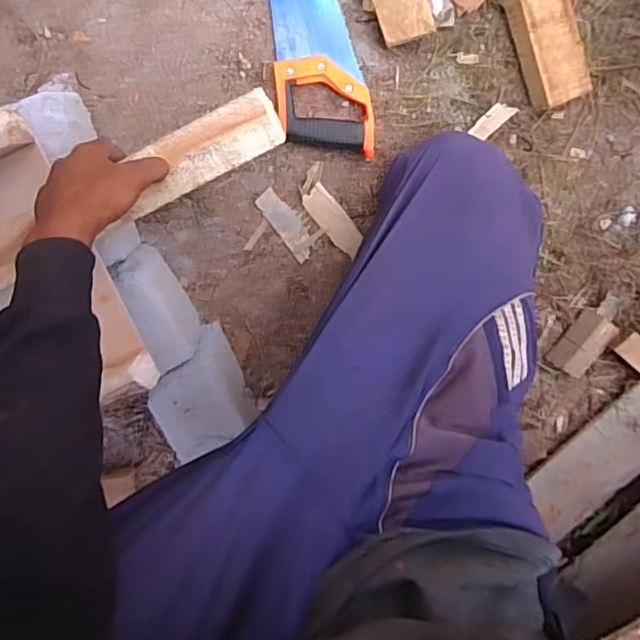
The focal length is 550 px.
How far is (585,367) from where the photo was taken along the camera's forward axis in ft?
2.573

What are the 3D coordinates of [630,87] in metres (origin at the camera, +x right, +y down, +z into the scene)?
(0.386, -0.291, 0.677)

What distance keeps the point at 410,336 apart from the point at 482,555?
0.559 ft

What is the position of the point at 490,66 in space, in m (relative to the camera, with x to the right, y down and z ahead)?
(0.212, -0.317, 0.661)

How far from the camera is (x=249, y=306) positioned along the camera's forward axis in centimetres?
75.5

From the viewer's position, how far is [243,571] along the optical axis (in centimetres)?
43.5

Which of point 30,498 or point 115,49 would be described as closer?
point 30,498

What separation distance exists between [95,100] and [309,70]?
0.267 meters

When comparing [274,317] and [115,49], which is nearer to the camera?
[115,49]

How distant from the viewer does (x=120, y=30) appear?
0.612 m

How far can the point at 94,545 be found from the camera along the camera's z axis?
1.199ft

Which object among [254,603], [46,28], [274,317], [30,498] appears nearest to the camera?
[30,498]

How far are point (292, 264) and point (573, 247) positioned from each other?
0.374 m

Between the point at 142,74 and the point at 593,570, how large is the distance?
0.846 m

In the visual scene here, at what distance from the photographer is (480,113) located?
682 millimetres

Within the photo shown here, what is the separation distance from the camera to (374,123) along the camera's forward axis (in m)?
0.656

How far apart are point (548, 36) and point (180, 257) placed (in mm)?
524

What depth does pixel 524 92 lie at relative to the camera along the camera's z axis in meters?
0.670

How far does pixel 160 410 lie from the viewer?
691 mm

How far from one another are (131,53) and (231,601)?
1.903ft

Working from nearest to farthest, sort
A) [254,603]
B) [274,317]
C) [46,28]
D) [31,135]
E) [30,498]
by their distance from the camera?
[30,498], [254,603], [31,135], [46,28], [274,317]

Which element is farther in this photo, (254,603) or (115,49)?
(115,49)

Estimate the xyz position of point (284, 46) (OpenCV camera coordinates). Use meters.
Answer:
(-0.044, -0.337, 0.635)
